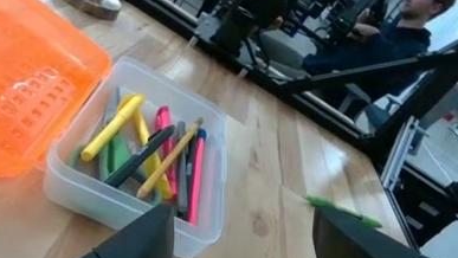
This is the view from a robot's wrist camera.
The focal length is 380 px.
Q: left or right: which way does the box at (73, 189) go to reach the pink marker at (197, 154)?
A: Right.
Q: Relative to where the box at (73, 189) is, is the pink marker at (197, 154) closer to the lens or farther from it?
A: Farther.
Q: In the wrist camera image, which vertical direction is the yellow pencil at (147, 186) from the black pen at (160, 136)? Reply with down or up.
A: Down.
